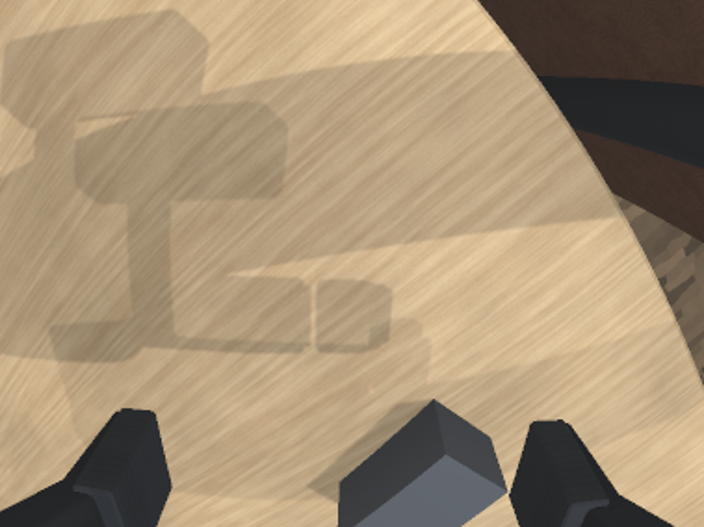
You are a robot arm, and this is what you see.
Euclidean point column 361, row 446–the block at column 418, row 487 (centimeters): 4
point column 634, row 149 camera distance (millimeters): 565
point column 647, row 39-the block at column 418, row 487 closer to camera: block at column 418, row 487
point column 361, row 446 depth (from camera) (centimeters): 20
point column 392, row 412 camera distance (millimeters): 192
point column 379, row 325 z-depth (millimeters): 178
